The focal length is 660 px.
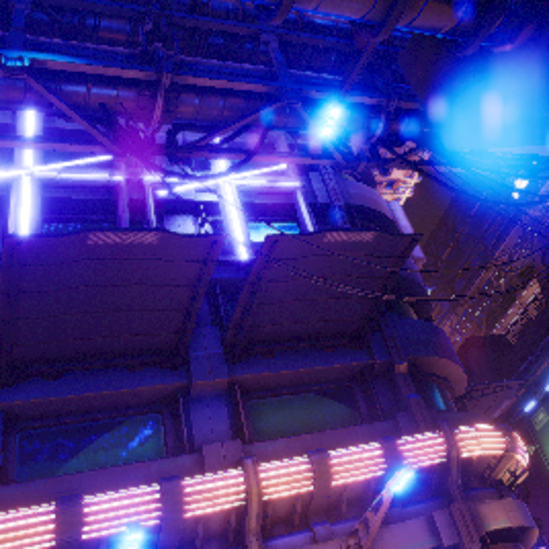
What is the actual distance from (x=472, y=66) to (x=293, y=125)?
196 inches

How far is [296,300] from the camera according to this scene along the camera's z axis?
56.6 ft

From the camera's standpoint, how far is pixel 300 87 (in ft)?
44.1

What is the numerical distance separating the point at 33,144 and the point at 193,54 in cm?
431

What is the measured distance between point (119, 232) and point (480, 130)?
287 inches

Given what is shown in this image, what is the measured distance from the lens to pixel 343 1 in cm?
799

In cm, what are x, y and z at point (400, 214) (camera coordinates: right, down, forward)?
(563, -274, 2861)

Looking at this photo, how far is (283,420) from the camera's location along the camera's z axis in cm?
1802

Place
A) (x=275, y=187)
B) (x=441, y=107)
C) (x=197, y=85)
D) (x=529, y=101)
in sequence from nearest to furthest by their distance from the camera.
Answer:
1. (x=529, y=101)
2. (x=441, y=107)
3. (x=197, y=85)
4. (x=275, y=187)

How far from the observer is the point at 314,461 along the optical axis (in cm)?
1602

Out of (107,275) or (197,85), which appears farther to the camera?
(107,275)

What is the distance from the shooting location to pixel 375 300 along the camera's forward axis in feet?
59.3

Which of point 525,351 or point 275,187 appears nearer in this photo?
point 275,187

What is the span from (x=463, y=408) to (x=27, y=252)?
1536 centimetres

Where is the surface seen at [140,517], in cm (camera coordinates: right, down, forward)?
(-237, 441, 1468)

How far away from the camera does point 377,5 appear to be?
26.7ft

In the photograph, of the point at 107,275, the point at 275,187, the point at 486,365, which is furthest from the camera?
the point at 486,365

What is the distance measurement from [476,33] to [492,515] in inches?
500

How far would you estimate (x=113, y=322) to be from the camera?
52.6ft

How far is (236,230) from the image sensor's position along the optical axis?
2003cm

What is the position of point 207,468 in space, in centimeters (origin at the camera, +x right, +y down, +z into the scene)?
(-124, 393, 1593)

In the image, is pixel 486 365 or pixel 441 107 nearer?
pixel 441 107

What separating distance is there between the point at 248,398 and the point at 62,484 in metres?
4.60
